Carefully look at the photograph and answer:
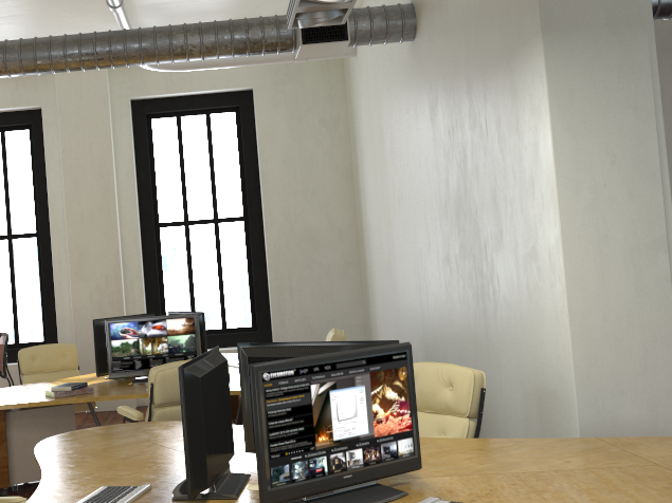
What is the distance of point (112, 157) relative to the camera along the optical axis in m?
11.5

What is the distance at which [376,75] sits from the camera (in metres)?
10.0

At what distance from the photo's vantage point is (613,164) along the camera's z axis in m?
5.30

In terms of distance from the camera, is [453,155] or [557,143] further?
[453,155]

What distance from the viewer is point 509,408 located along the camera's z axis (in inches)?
252

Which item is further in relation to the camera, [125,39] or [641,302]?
[125,39]

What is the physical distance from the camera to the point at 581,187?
17.3 feet

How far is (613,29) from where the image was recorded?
531 centimetres

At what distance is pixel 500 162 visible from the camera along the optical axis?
242 inches

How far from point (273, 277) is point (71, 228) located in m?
2.63

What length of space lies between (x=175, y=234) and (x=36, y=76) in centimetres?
787

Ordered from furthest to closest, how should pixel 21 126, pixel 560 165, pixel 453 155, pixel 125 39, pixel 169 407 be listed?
1. pixel 21 126
2. pixel 125 39
3. pixel 453 155
4. pixel 169 407
5. pixel 560 165

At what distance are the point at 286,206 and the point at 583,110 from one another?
275 inches

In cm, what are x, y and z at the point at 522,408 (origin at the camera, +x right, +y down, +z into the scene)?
(112, 97, 613)

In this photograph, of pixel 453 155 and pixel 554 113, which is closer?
pixel 554 113

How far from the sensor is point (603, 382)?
5264 mm

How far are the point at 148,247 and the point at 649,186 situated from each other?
306 inches

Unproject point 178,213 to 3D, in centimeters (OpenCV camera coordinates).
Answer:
(-326, -78, 1931)

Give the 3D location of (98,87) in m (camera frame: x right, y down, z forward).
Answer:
(-2.96, -2.08, 11.51)

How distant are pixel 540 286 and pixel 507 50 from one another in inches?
55.7

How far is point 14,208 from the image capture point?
17.9 metres

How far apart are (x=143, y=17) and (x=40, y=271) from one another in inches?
152

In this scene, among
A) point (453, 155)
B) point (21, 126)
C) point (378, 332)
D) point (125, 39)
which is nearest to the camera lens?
point (453, 155)
